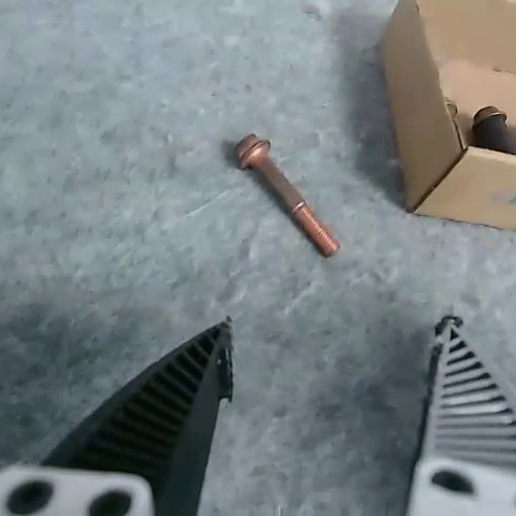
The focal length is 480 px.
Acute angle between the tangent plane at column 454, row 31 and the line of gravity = 0 degrees
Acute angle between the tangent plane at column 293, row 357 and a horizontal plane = 0 degrees
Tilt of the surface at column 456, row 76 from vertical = 89 degrees
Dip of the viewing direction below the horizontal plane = 56 degrees
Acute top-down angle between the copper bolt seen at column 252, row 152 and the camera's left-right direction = 46 degrees
